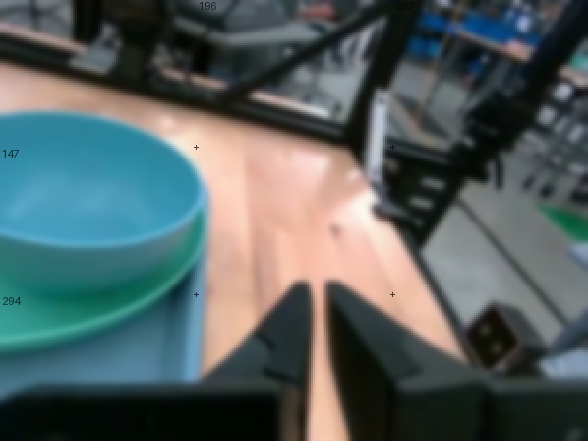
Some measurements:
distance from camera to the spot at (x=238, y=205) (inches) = 17.2
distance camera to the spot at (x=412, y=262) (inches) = 17.9
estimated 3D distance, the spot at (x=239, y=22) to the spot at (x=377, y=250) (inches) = 26.1
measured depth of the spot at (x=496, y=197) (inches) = 143.9
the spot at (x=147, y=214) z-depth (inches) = 12.3
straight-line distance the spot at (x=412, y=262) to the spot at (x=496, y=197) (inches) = 143.1
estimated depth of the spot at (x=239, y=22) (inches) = 34.3
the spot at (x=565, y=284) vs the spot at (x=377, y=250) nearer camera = spot at (x=377, y=250)
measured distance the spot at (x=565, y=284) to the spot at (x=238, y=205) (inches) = 114.7
